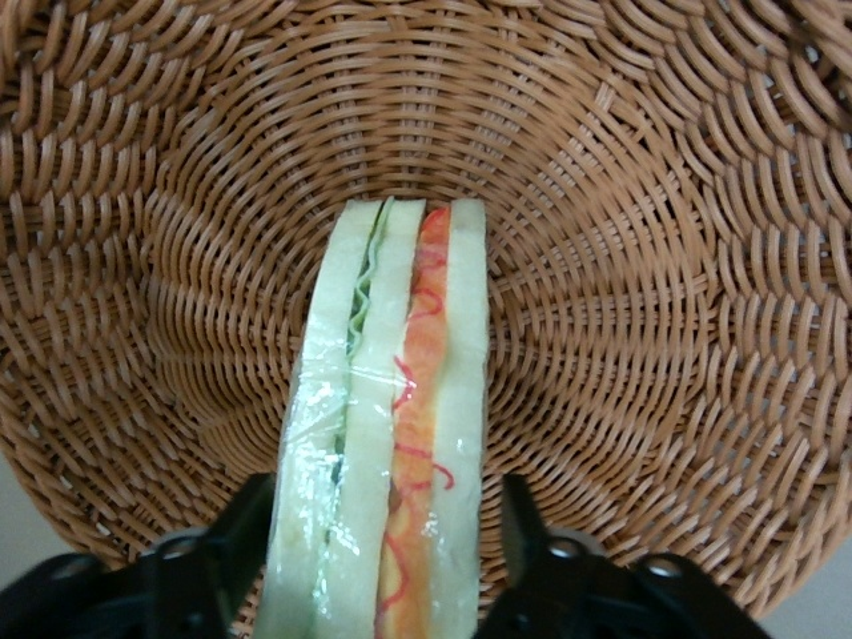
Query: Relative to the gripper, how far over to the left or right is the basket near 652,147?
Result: About 8 centimetres to the right, I think.
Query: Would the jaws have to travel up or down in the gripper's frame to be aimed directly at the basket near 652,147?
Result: It's up.
